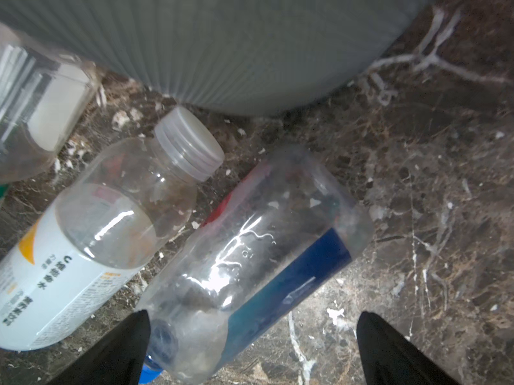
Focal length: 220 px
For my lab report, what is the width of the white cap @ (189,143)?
2.6 centimeters, roughly.

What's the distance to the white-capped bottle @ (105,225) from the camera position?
Roughly 11.9 centimeters.

